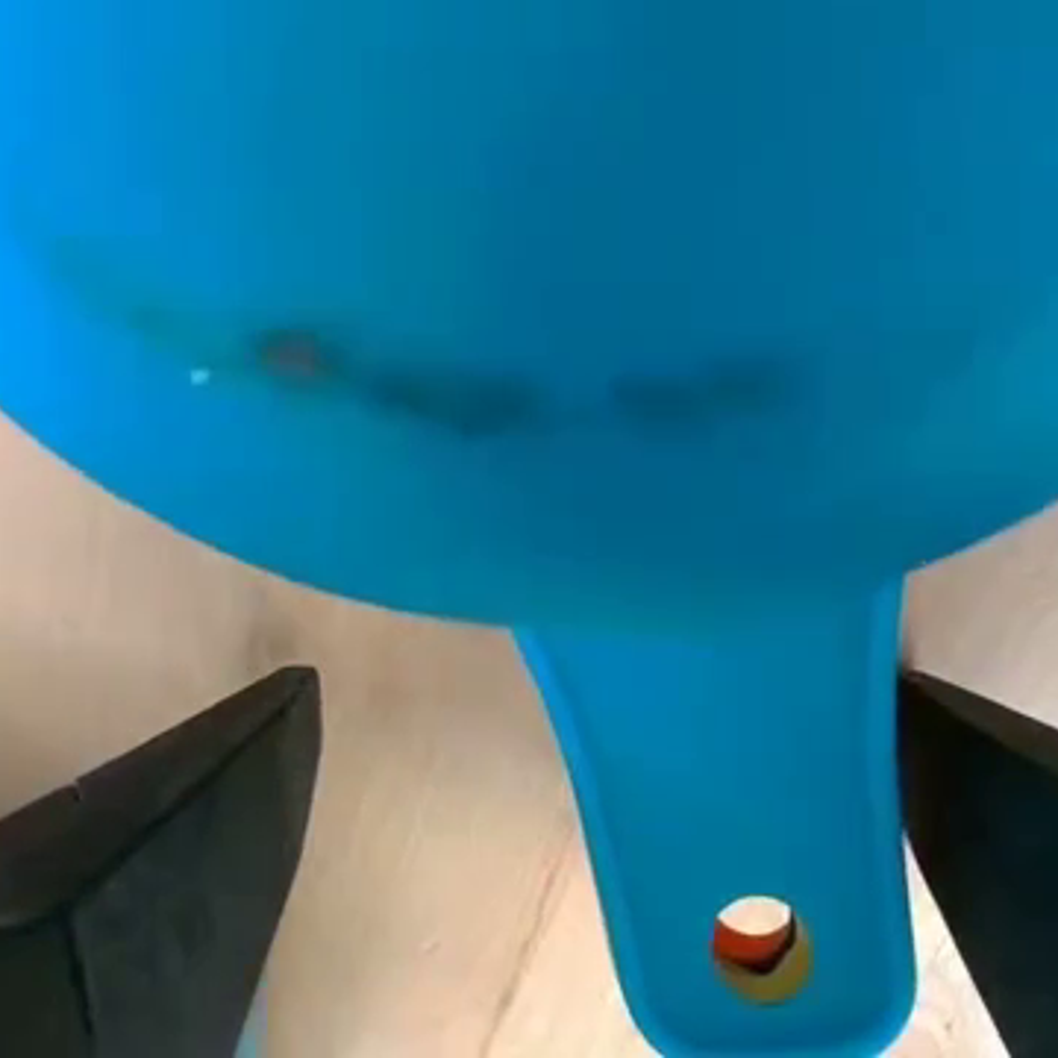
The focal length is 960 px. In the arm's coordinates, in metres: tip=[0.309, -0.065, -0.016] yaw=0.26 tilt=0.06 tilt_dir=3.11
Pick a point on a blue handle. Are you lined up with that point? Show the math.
Blue handle: at (721, 724)
Spot straight below the gripper: (598, 705)
Offset right in the image ≈ 0.012 m
Offset up in the image ≈ 0.005 m
Image right, in the arm's axes = (cos(yaw), sin(yaw)) = (cos(0.26), sin(0.26)) = (0.966, 0.257)
Image up, in the arm's axes = (-sin(yaw), cos(yaw)) = (-0.257, 0.966)
Move = offset right × image right + offset up × image up = 0.012 × (0.966, 0.257) + 0.005 × (-0.257, 0.966) = (0.010, 0.008) m
New position = tip + move = (0.309, -0.065) + (0.010, 0.008) = (0.319, -0.057) m
Distance to move = √(0.010² + 0.008²) = 0.013 m
Lined up (within 0.02 m)? 0.013 < 0.02, so yes
